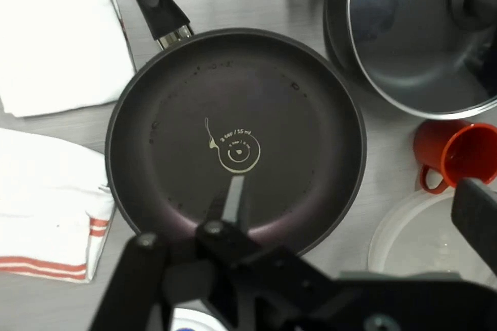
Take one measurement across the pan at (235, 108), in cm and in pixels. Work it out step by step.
Real size ≈ 27.1 cm
Edges: (117, 101), (362, 119)
Apparent size = √((362 - 117)² + (119 - 101)²) = 246 px
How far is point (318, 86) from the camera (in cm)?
46.1
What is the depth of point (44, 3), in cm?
41.9
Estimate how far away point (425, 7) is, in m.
0.408
